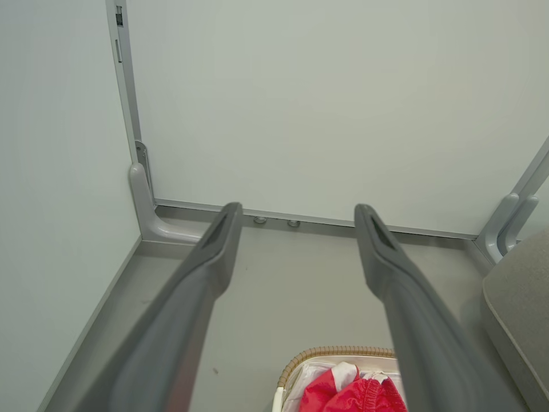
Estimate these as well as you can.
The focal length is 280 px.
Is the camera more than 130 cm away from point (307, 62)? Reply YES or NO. NO
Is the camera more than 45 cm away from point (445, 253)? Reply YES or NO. YES
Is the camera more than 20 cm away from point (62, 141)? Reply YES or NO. YES
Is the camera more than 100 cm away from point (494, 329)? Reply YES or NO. NO
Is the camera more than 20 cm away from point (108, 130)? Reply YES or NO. YES
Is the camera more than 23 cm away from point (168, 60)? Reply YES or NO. YES
